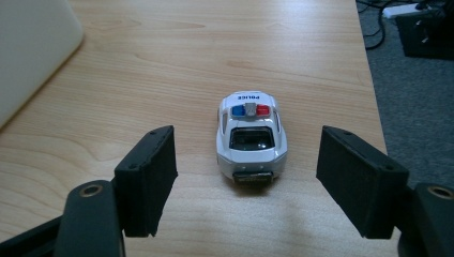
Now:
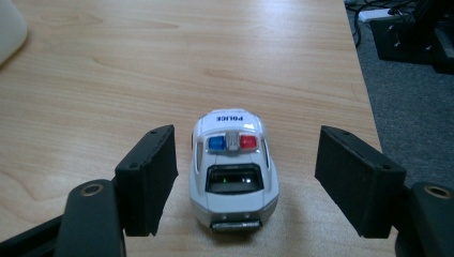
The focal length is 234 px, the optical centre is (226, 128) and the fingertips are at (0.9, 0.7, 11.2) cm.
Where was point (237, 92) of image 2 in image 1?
[255, 79]
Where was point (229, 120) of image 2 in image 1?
[248, 98]
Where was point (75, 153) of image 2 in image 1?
[125, 127]
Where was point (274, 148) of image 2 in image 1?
[286, 123]
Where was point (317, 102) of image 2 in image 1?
[325, 86]
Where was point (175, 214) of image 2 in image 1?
[203, 172]
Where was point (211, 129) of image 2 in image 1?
[233, 104]
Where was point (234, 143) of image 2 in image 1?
[251, 110]
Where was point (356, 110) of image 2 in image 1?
[360, 93]
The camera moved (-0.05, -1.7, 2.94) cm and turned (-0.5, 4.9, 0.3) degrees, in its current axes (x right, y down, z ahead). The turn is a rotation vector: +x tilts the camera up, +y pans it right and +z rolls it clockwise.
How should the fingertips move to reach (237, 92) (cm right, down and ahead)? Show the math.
In image 1: (255, 79)
Lens distortion: small
Without the rotation = (255, 79) rotated by (0.5, -4.9, -0.3) degrees = (235, 77)
Disparity in y = 77 - 92 = -15 px
Pixels from centre = 77 - 128 = -51 px
Depth = (focal length * move down - pixels from centre * move ahead) / disparity = (234 * (-1.7) - (-51) * 2.94) / (-15) = (-397.8 - (-149.94)) / (-15) = -247.86 / (-15) = 16.5 cm
Right of the camera = (x - centre x) * depth / focal length = (237 - 226) * 16.5 / 234 = 0.8 cm
Down from the camera = (y - centre y) * depth / focal length = (92 - 128) * 16.5 / 234 = -2.5 cm
Offset = (right, down, depth) - fingertips = (0.8, -2.5, 16.5) - (0.9, 0.7, 11.2) = (-0.1, -3.2, 5.3) cm
Would the fingertips close on that exact spot? no
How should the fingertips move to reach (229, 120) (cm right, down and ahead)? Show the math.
In image 1: (248, 98)
Lens distortion: small
Without the rotation = (248, 98) rotated by (0.5, -4.9, -0.3) degrees = (228, 96)
Disparity in y = 96 - 120 = -24 px
Pixels from centre = 96 - 128 = -32 px
Depth = (focal length * move down - pixels from centre * move ahead) / disparity = (234 * (-1.7) - (-32) * 2.94) / (-24) = (-397.8 - (-94.08)) / (-24) = -303.72 / (-24) = 12.7 cm
Right of the camera = (x - centre x) * depth / focal length = (229 - 226) * 12.7 / 234 = 0.2 cm
Down from the camera = (y - centre y) * depth / focal length = (120 - 128) * 12.7 / 234 = -0.4 cm
Offset = (right, down, depth) - fingertips = (0.2, -0.4, 12.7) - (0.9, 0.7, 11.2) = (-0.7, -1.1, 1.5) cm
Would the fingertips close on that exact spot? no
